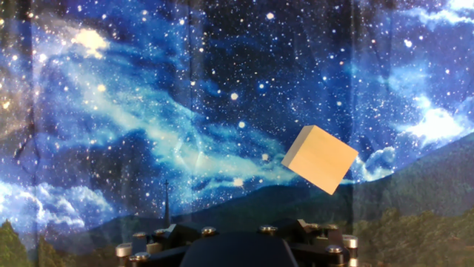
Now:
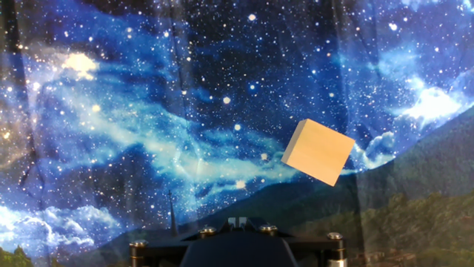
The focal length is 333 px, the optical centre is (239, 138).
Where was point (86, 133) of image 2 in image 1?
[88, 112]
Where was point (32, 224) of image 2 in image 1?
[23, 199]
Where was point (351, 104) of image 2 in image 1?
[357, 115]
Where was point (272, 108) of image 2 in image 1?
[279, 110]
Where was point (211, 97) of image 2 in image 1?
[219, 91]
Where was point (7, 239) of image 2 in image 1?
out of view
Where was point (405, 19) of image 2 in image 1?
[421, 38]
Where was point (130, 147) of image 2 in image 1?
[132, 132]
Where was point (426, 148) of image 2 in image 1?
[425, 167]
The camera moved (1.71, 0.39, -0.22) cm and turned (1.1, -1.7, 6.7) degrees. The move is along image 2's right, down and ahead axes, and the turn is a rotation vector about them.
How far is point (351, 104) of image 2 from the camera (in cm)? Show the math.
Same point in image 1: (357, 115)
Lens distortion: small
Without the rotation = (357, 115) rotated by (-1.1, 1.7, -6.7) degrees = (365, 107)
Disparity in x = 365 - 351 = 14 px
Pixels from centre = 365 - 239 = 126 px
Depth = (focal length · move right - pixels from centre · move ahead) / disparity = (333 · 1.71 - 126 · (-0.22)) / 14 = (569.43 - (-27.72)) / 14 = 597.15 / 14 = 42.7 cm
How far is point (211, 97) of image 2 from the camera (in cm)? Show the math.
Same point in image 1: (219, 91)
Lens distortion: small
Without the rotation = (219, 91) rotated by (-1.1, 1.7, -6.7) degrees = (224, 100)
Disparity in x = 224 - 211 = 13 px
Pixels from centre = 224 - 239 = -15 px
Depth = (focal length · move right - pixels from centre · move ahead) / disparity = (333 · 1.71 - (-15) · (-0.22)) / 13 = (569.43 - 3.3) / 13 = 566.13 / 13 = 43.5 cm
